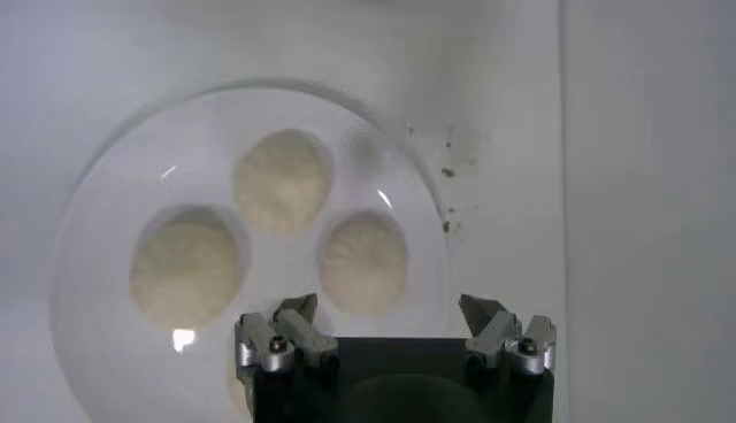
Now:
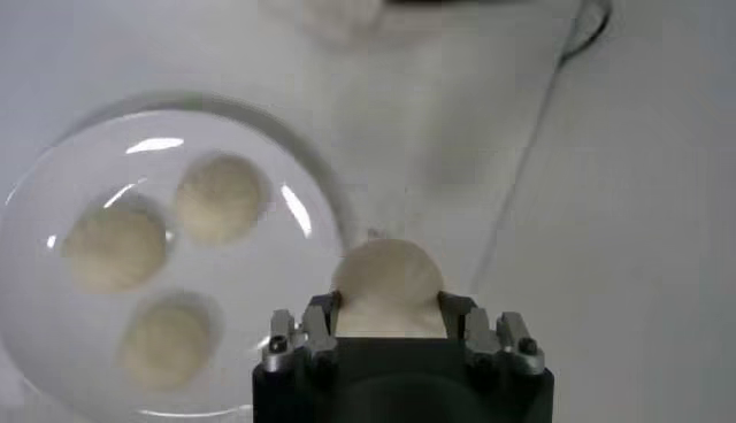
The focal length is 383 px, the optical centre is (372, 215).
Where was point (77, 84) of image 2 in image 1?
[87, 105]
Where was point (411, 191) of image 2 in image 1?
[467, 117]
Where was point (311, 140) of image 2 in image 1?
[350, 94]
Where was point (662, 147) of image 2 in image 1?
[684, 2]
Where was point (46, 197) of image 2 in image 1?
[94, 234]
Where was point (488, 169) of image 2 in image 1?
[531, 73]
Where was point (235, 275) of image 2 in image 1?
[324, 261]
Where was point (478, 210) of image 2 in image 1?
[539, 118]
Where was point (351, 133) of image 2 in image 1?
[387, 75]
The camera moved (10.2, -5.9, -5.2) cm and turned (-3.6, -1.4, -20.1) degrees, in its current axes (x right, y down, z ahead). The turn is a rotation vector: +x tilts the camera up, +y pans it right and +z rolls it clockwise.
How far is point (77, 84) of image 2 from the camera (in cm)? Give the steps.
In image 1: (87, 105)
Lens distortion: small
Corrected for the turn = (87, 105) rotated by (3.6, 1.4, 20.1) degrees = (153, -11)
Shift in y = -11 − 84 = -95 px
Pixels from centre = -11 − 215 = -226 px
Depth = (focal length × move down − pixels from centre × move ahead) / shift = (383 × (-5.9) − (-226) × (-5.2)) / (-95) = (-2259.7 − 1175.2) / (-95) = -3434.9 / (-95) = 36.2 cm
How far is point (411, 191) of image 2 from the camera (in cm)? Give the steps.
In image 1: (467, 117)
Lens distortion: small
Corrected for the turn = (467, 117) rotated by (3.6, 1.4, 20.1) degrees = (511, 132)
Shift in x = 511 − 411 = 100 px
Pixels from centre = 511 − 372 = 139 px
Depth = (focal length × move right − pixels from centre × move ahead) / shift = (383 × 10.2 − 139 × (-5.2)) / 100 = (3906.6 − (-722.8)) / 100 = 4629.4 / 100 = 46.3 cm
